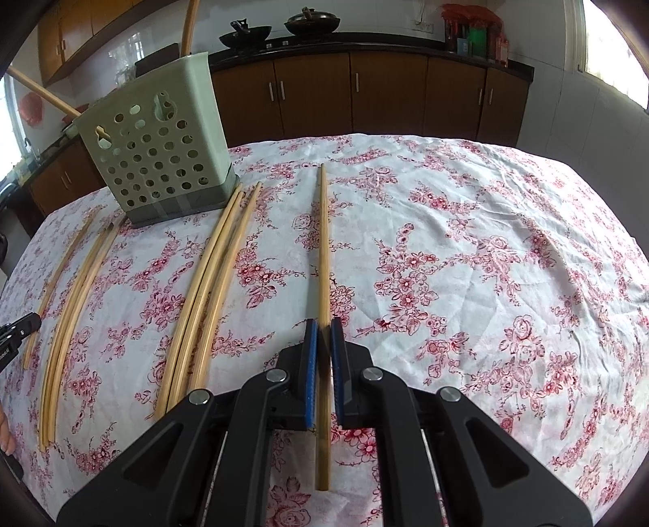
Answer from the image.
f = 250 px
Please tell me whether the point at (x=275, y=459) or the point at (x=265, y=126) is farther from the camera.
The point at (x=265, y=126).

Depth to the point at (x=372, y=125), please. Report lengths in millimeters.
1227mm.

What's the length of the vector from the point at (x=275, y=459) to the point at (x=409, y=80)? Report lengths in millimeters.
1475mm.

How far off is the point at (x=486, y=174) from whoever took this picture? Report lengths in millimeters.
240mm.

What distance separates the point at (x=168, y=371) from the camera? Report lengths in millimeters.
113mm.

